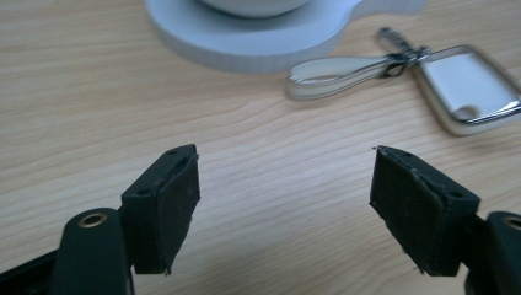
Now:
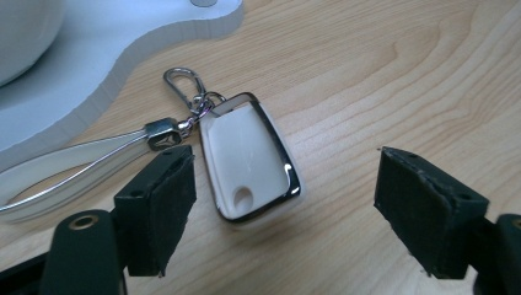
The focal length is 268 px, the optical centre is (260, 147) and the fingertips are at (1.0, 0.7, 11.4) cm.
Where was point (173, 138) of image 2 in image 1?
[401, 68]
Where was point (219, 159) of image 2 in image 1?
[442, 85]
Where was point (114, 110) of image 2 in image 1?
[342, 47]
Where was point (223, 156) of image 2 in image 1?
[446, 84]
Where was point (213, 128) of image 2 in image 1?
[432, 67]
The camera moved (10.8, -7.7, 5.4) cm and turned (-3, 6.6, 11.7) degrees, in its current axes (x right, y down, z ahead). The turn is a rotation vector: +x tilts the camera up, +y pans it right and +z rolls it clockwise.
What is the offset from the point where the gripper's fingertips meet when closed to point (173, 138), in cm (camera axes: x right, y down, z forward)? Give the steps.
Match in image 1: (401, 68)
Lens distortion: small
Corrected for the turn = (401, 68) rotated by (3, -6.6, -11.7) degrees = (347, 34)
Shift in x = 347 - 173 = 174 px
Pixels from centre = 347 - 260 = 87 px
Depth = (focal length · move right - pixels from centre · move ahead) / shift = (268 · 10.8 - 87 · 5.4) / 174 = (2894.4 - 469.8) / 174 = 2424.6 / 174 = 13.9 cm
Right of the camera = (x - centre x) · depth / focal length = (173 - 260) · 13.9 / 268 = -4.5 cm
Down from the camera = (y - centre y) · depth / focal length = (138 - 147) · 13.9 / 268 = -0.5 cm
From the fingertips = (right, down, depth) - fingertips = (-4.5, -0.5, 13.9) - (1.0, 0.7, 11.4) = (-5.5, -1.2, 2.5) cm
Between the fingers? no
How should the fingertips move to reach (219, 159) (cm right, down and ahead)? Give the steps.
Match in image 1: (442, 85)
Lens distortion: small
Corrected for the turn = (442, 85) rotated by (3, -6.6, -11.7) degrees = (386, 44)
Shift in x = 386 - 219 = 167 px
Pixels from centre = 386 - 260 = 126 px
Depth = (focal length · move right - pixels from centre · move ahead) / shift = (268 · 10.8 - 126 · 5.4) / 167 = (2894.4 - 680.4) / 167 = 2214 / 167 = 13.3 cm
Right of the camera = (x - centre x) · depth / focal length = (219 - 260) · 13.3 / 268 = -2.0 cm
Down from the camera = (y - centre y) · depth / focal length = (159 - 147) · 13.3 / 268 = 0.6 cm
From the fingertips = (right, down, depth) - fingertips = (-2.0, 0.6, 13.3) - (1.0, 0.7, 11.4) = (-3.0, -0.1, 1.9) cm
Between the fingers? no
